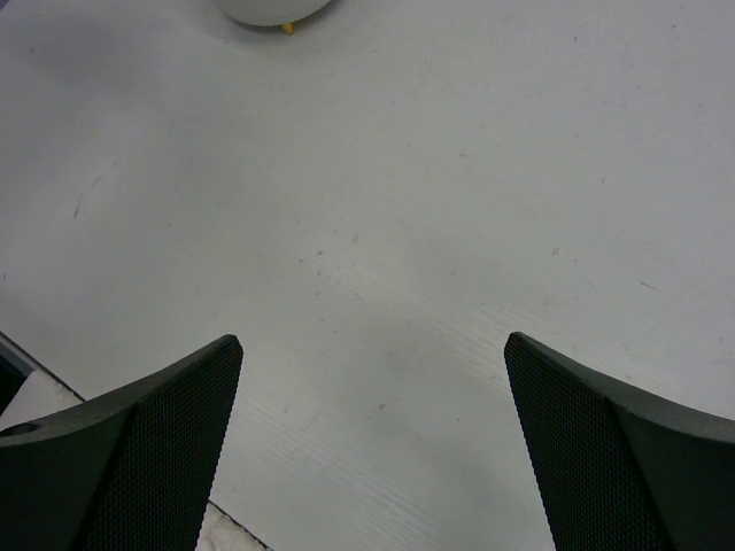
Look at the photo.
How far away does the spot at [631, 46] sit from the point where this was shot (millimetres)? 353
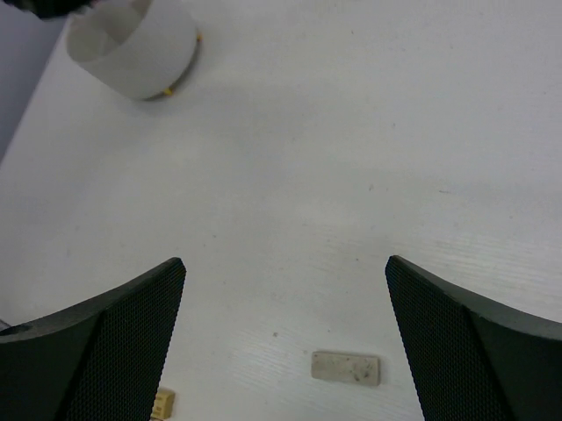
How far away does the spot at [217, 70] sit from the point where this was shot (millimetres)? 445
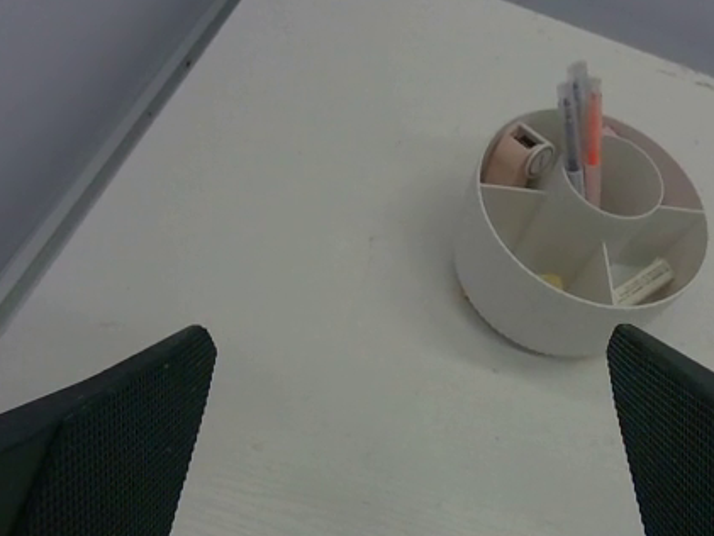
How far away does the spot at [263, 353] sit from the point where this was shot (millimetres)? 415
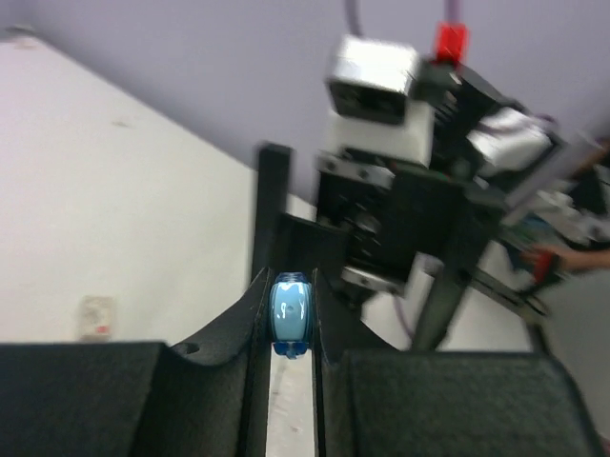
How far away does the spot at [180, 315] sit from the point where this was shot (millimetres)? 514
